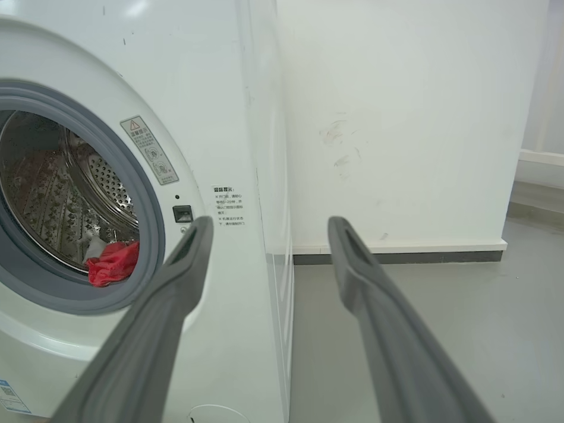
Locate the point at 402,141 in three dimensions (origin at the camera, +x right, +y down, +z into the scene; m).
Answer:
(0.347, -0.205, 0.863)

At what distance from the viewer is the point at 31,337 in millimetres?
463

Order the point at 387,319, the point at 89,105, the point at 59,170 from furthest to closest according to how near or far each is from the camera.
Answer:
1. the point at 59,170
2. the point at 89,105
3. the point at 387,319

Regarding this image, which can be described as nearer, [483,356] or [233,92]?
[233,92]

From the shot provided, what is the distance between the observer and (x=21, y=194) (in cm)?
59.7

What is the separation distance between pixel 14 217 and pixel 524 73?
1.203 m

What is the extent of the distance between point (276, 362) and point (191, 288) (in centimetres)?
39.3

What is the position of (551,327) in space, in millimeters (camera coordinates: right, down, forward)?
(676, 291, 743)

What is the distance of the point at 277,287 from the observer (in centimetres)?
45.2

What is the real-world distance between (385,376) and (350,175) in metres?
0.886

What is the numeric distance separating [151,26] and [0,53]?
0.190m

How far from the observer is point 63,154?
0.725 meters

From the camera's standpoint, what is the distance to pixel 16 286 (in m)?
0.432

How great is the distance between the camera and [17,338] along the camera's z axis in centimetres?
45.6

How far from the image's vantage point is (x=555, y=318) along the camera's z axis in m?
0.765

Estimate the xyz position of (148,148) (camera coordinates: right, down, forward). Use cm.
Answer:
(-15.0, -7.2, 32.1)

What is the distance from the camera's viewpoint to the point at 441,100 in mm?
811

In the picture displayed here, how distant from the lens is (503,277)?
3.048 feet

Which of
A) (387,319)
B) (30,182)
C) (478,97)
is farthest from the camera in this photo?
(478,97)

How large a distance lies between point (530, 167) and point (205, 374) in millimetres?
1597

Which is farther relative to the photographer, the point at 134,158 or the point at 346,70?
the point at 346,70

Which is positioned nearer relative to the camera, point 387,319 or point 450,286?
point 387,319

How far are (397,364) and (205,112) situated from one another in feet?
0.895
